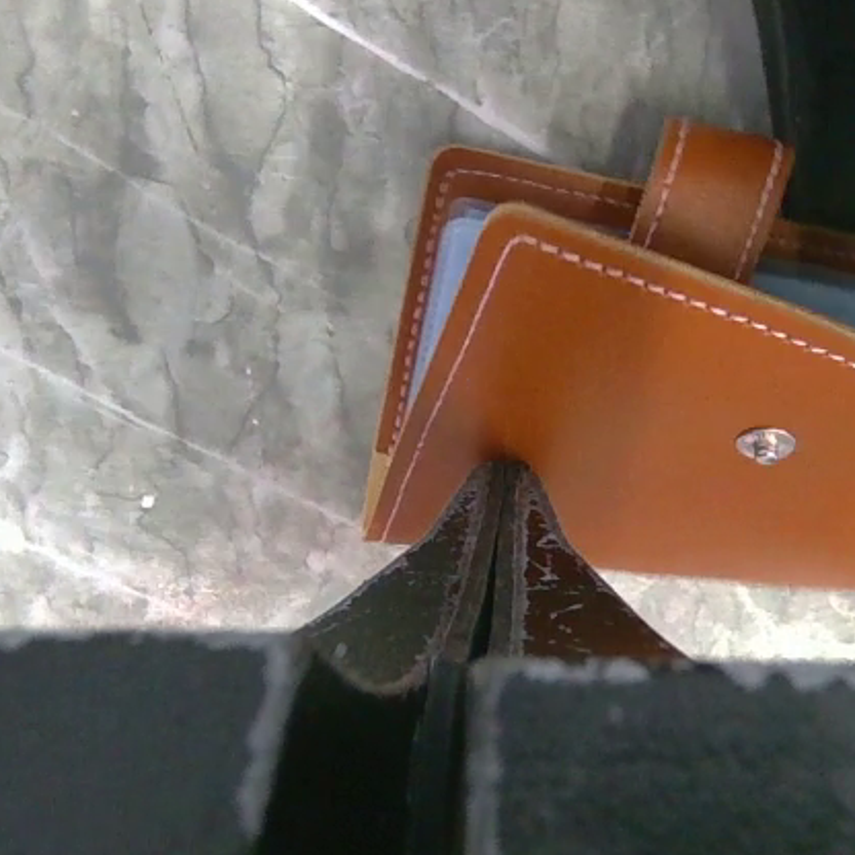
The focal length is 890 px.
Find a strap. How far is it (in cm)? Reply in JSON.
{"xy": [720, 171], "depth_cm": 14.4}
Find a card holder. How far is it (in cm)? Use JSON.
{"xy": [623, 368], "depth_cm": 12.5}
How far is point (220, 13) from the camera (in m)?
0.145
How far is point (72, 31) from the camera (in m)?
0.139
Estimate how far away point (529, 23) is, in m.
0.160
